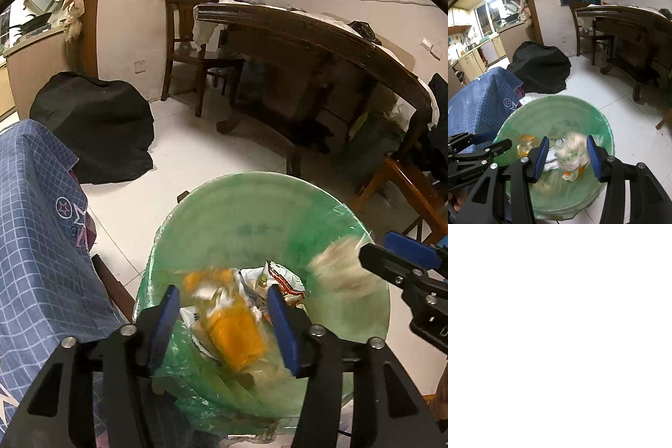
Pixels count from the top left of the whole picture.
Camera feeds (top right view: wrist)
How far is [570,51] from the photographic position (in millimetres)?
1488

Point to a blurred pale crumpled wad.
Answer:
[574, 153]

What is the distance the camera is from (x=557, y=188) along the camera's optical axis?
186mm

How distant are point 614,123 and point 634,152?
26.4 centimetres

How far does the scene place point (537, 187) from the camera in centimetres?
18.4

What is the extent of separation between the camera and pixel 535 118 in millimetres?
284

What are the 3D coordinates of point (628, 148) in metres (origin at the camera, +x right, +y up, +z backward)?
(0.448, -0.238, -0.557)

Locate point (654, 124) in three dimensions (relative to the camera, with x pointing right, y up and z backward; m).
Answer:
(0.757, -0.101, -0.595)

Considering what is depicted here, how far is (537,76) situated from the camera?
104.4 centimetres

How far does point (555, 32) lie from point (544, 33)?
0.161 meters

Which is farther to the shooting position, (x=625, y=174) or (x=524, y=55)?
(x=524, y=55)

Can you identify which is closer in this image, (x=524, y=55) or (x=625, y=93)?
(x=625, y=93)

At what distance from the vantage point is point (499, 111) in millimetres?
359

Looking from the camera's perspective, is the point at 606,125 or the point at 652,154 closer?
the point at 606,125

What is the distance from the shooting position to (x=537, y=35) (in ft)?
3.899

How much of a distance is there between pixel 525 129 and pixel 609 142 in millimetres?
214

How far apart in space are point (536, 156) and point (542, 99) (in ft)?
0.635

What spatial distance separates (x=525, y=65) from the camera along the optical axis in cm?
98.1

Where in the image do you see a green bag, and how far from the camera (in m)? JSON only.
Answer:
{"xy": [549, 110], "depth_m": 0.282}
